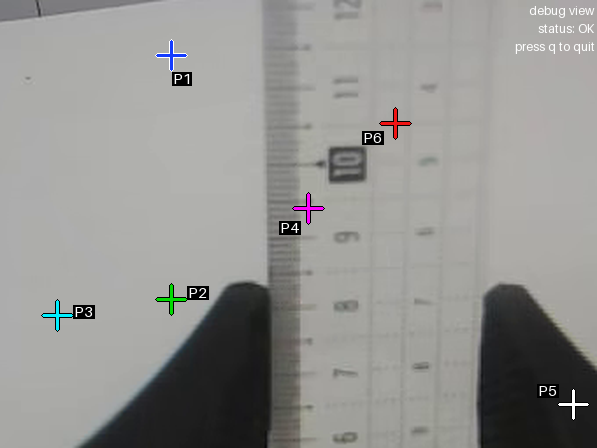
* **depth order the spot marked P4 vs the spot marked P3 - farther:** The spot marked P3
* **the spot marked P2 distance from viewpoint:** 42.5 centimeters
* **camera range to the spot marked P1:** 69.0 centimeters
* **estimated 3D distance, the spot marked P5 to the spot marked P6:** 3.8 centimeters
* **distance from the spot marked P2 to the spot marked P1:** 31.7 centimeters
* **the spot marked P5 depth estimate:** 8.7 centimeters
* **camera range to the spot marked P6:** 10.4 centimeters
